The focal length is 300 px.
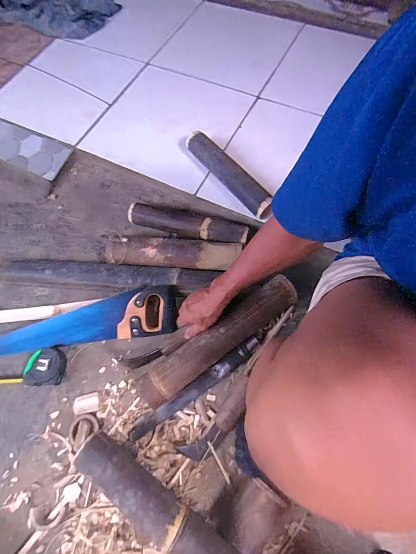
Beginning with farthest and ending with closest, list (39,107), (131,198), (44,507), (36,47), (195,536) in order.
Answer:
(36,47), (39,107), (131,198), (44,507), (195,536)

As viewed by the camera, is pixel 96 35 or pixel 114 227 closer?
pixel 114 227

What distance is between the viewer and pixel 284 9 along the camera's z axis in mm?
1024

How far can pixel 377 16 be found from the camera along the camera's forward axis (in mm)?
924

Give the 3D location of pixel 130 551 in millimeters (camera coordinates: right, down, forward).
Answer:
(-141, 499, 556)

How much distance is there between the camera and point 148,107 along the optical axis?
0.893 meters

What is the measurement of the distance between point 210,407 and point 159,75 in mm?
990

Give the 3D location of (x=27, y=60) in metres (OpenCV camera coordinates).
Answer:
(-0.642, -0.768, 1.044)

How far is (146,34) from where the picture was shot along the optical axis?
100.5cm

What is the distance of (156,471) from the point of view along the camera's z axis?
1.959 feet

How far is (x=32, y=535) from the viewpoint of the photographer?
0.577m

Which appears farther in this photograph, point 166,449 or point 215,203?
point 215,203

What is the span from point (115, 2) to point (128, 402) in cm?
141.0

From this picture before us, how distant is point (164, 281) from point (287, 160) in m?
0.542

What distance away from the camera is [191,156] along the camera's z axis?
2.606ft

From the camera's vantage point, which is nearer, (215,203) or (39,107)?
(215,203)

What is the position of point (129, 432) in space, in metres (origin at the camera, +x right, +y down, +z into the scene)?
(-0.162, 0.322, 0.626)

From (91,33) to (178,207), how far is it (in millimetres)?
778

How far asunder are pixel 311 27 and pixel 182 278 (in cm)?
98.8

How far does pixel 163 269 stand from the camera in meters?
0.686

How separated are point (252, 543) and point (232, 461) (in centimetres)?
12.6

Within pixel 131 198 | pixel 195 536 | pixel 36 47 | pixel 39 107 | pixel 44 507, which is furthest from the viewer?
pixel 36 47

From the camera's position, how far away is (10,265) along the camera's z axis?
730mm
